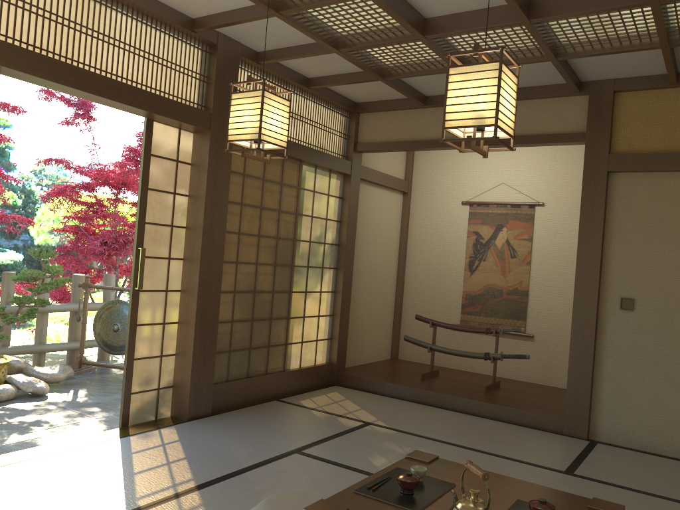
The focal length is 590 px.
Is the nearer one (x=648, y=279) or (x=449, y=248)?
(x=648, y=279)

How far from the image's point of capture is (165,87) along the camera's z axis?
425 cm

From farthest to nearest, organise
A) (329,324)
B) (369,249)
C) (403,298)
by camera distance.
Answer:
(403,298), (369,249), (329,324)

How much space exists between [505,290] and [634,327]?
6.57 feet

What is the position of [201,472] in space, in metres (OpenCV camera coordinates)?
(-0.82, 1.28, 3.47)

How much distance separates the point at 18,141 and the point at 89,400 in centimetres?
601

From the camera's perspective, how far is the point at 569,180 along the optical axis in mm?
6398

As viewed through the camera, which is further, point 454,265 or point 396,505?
point 454,265

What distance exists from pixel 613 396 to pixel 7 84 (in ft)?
31.3

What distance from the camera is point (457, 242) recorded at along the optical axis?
706cm

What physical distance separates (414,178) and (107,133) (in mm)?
5952

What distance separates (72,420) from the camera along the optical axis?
4620mm

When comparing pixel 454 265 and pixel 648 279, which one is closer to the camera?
pixel 648 279

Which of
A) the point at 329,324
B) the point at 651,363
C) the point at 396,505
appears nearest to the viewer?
the point at 396,505

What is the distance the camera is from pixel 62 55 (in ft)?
11.8

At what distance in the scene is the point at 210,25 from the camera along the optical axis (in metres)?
4.21

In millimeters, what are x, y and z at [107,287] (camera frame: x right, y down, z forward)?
(-2472, 343, 6272)

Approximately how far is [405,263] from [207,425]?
3696 mm

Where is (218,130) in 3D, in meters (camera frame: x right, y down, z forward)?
(-0.95, -0.97, 4.58)

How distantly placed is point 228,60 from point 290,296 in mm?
2206

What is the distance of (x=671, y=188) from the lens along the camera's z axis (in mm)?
4675

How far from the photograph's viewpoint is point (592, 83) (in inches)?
195

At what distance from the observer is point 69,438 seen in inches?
165
